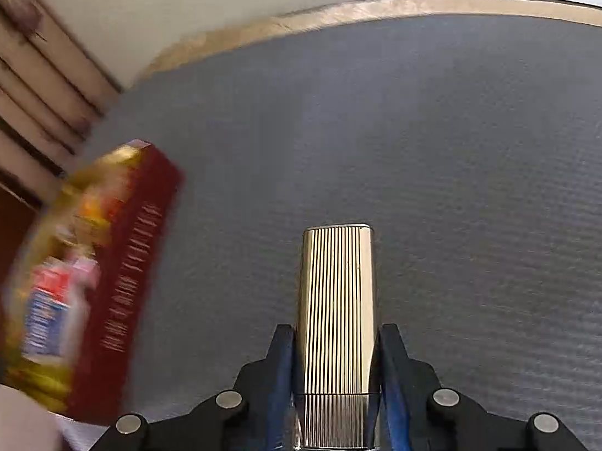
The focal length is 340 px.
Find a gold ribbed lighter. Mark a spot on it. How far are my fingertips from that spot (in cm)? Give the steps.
Where the fingertips would meet: pixel (337, 340), depth ≈ 12.9 cm
Gold ribbed lighter: pixel (337, 304), depth ≈ 11.0 cm
Ahead = object depth − fingertip depth = 11.0 − 12.9 = -1.9 cm
Right of the fingertips ≈ 0.0 cm
Down from the fingertips ≈ -1.8 cm
Distance = √(ahead² + right² + down²) = √((-1.9)² + 0.0² + (-1.8)²) = 2.6 cm
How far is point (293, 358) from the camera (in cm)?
10.3
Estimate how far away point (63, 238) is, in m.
0.286
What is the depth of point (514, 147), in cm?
19.0
